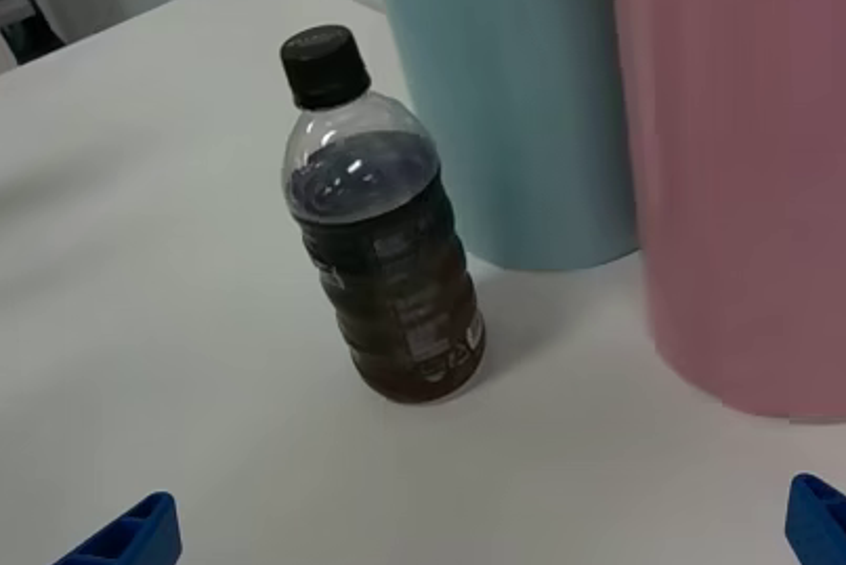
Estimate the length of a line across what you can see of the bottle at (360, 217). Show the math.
Real size ≈ 6.3 cm
Edge pixels: (302, 233), (446, 194)
Size in the image = √((446 - 302)² + (233 - 194)²) = 149 px
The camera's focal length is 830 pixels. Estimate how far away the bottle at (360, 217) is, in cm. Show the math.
Depth = focal length × real size / size in the image = 830 × 6.3 / 149 = 35.1 cm
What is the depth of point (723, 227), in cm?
31.5
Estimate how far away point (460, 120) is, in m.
0.421
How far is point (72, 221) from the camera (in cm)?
60.9
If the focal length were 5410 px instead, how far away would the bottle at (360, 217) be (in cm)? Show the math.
Depth = focal length × real size / size in the image = 5410 × 6.3 / 149 = 228.7 cm
